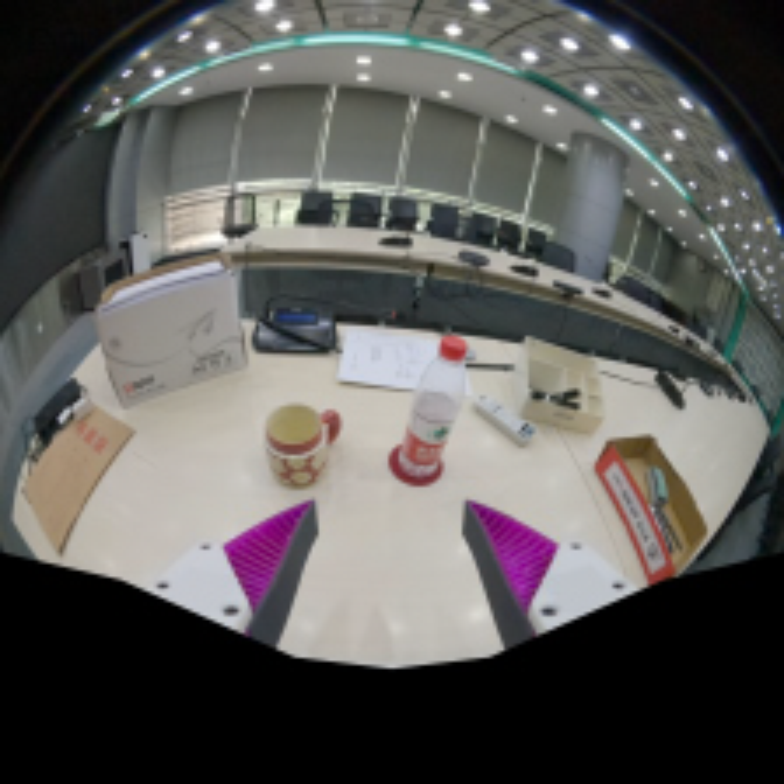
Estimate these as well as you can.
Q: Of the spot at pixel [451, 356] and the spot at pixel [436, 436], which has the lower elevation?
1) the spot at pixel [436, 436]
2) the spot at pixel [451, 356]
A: 1
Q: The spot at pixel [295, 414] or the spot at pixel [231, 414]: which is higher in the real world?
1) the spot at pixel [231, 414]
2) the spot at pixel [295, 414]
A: 2
